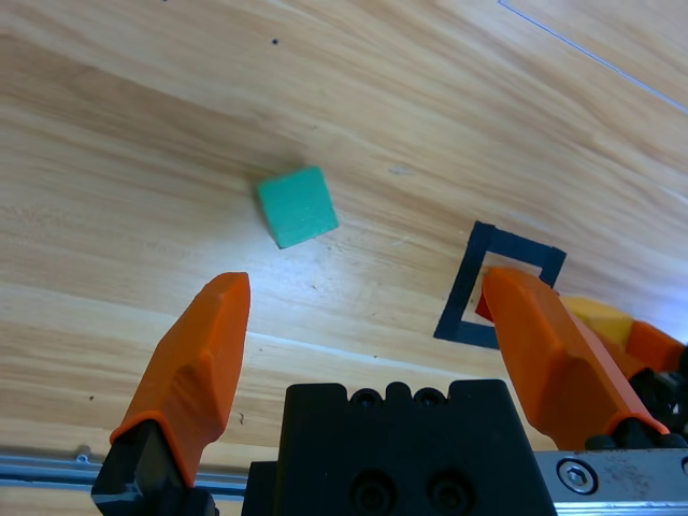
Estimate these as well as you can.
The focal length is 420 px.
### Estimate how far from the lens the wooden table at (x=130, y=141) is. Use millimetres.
260 mm.

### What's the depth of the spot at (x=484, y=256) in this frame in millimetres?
352 mm.

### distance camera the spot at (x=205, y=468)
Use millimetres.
323 mm.

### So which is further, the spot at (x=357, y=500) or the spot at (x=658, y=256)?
The spot at (x=658, y=256).

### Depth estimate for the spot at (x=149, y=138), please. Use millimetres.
262 mm.

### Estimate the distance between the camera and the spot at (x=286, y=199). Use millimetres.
254 mm.

